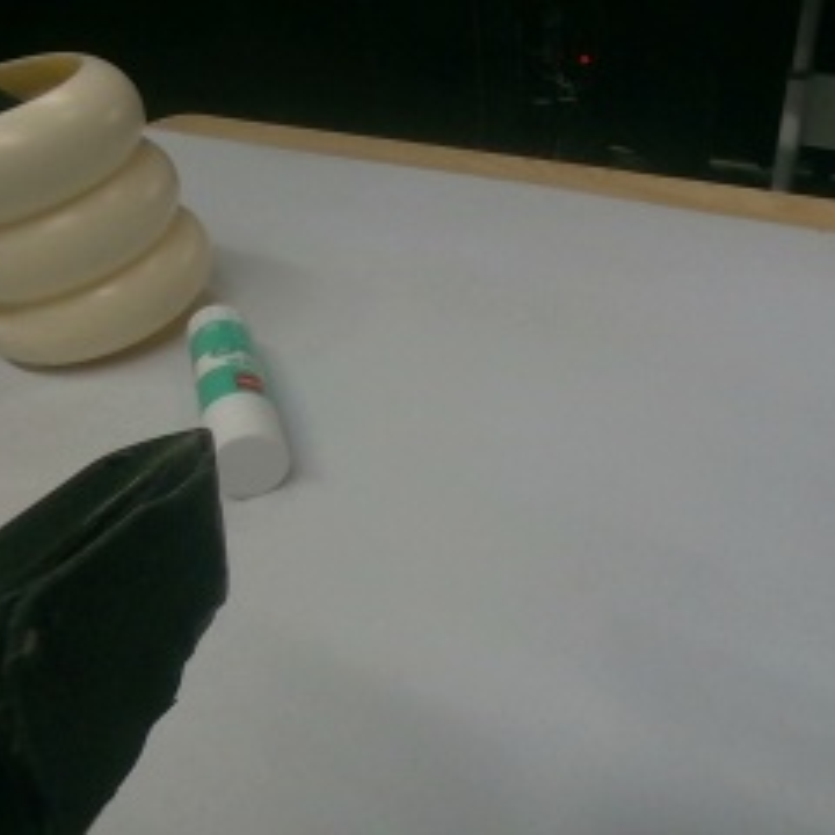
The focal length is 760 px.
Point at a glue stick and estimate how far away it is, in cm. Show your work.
Location: (234, 405)
Opposite edges: (199, 409), (266, 391)
Apparent span = √((266 − 199)² + (409 − 391)²) = 69 px
Physical span ≈ 2.2 cm
Depth = focal length × physical span / apparent span = 760 × 2.2 / 69 = 24.2 cm
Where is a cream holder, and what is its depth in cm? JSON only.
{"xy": [29, 193], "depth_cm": 27.1}
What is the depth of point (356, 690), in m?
0.192
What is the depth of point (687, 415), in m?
0.274
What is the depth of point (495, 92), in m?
1.568
